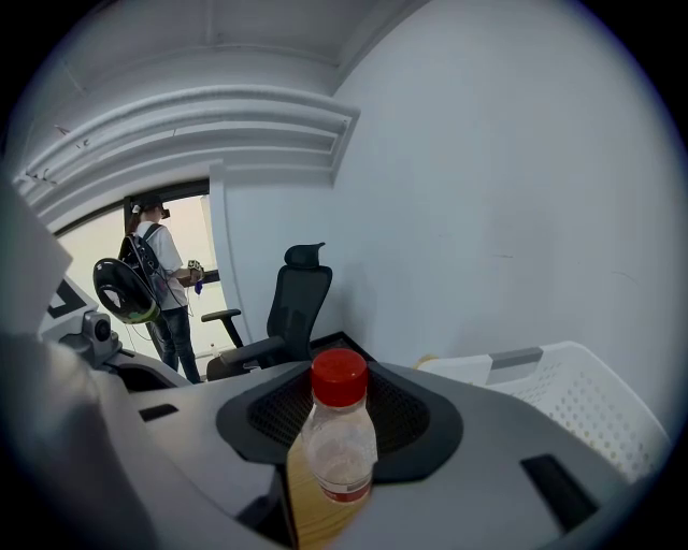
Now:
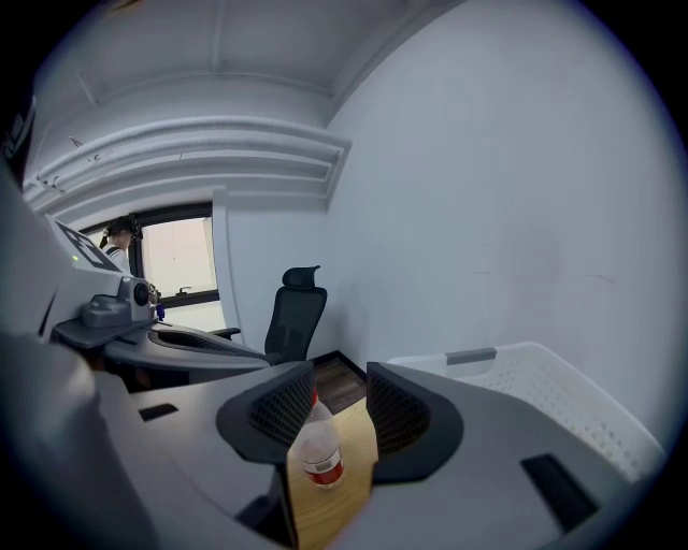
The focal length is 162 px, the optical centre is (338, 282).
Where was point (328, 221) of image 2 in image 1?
[334, 195]
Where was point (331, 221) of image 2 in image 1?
[337, 196]
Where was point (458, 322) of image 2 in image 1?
[473, 309]
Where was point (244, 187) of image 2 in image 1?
[243, 160]
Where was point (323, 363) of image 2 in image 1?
[326, 344]
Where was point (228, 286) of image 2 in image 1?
[228, 266]
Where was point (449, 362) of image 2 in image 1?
[495, 365]
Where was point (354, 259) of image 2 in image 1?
[361, 236]
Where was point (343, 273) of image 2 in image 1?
[349, 251]
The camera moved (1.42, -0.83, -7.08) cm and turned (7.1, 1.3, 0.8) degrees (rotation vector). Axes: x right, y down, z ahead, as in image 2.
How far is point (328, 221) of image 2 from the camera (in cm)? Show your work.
Same point in image 1: (334, 195)
Lens distortion: small
Corrected for the turn = (334, 195) rotated by (-7.1, -1.3, -0.8) degrees = (330, 219)
Shift in x = 330 − 328 = 2 px, too small to triangulate
Depth ≈ 160.7 cm
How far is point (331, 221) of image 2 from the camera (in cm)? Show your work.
Same point in image 1: (337, 196)
Lens distortion: small
Corrected for the turn = (337, 196) rotated by (-7.1, -1.3, -0.8) degrees = (332, 220)
Shift in x = 332 − 331 = 1 px, too small to triangulate
Depth ≈ 154.8 cm
